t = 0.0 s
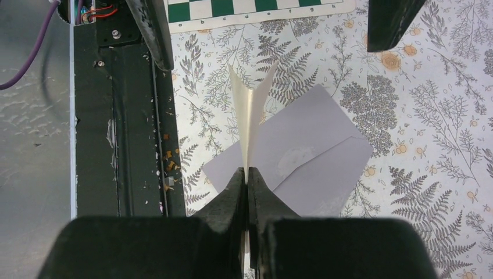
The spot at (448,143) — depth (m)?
About 0.365 m
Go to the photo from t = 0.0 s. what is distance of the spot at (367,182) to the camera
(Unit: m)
About 0.355 m
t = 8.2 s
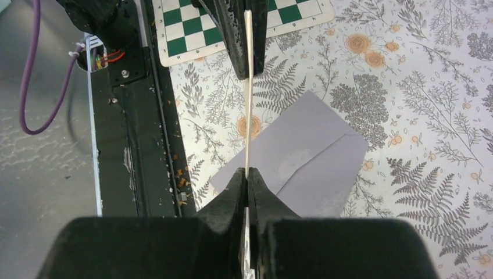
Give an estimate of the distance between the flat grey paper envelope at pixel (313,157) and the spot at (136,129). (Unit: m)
About 0.303 m
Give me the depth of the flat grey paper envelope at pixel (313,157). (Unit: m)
About 0.384 m
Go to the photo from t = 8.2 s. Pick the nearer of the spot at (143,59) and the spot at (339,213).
The spot at (339,213)
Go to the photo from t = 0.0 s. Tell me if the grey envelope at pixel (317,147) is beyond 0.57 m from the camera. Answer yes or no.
No
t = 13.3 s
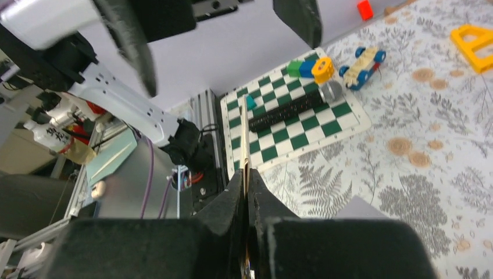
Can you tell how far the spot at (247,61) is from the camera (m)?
About 0.809 m
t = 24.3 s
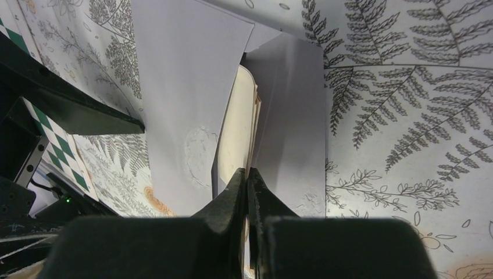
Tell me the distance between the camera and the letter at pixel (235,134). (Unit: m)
About 0.152 m
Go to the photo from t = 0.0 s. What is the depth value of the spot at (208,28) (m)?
About 0.413 m
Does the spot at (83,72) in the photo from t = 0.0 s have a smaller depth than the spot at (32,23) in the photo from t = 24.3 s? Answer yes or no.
No
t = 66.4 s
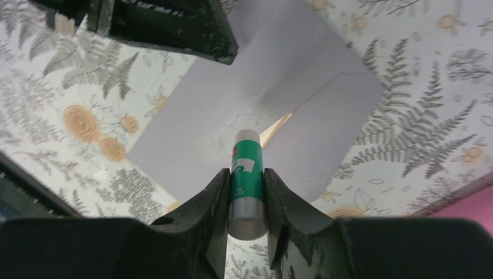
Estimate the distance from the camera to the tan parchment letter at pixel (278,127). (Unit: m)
About 0.220 m
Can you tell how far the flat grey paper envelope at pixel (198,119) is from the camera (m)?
About 0.232 m
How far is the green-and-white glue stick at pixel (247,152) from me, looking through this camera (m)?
About 0.151 m
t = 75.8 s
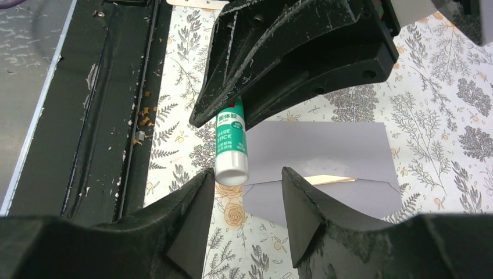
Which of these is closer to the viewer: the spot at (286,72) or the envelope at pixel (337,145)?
The spot at (286,72)
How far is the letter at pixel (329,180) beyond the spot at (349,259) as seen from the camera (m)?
About 0.288 m
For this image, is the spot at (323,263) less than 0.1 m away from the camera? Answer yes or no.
Yes
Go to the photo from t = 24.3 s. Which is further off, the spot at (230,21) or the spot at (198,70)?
The spot at (198,70)
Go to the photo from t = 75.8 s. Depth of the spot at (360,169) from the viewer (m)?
About 0.353 m
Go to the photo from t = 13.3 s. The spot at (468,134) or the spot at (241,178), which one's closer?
The spot at (241,178)
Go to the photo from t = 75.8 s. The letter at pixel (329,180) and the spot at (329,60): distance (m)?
About 0.224 m
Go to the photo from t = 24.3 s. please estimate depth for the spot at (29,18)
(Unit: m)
About 0.243 m
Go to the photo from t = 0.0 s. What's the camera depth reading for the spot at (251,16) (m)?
About 0.417 m
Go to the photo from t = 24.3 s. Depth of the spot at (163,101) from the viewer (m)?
About 0.190 m
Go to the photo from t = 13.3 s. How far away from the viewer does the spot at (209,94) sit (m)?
About 0.835 m
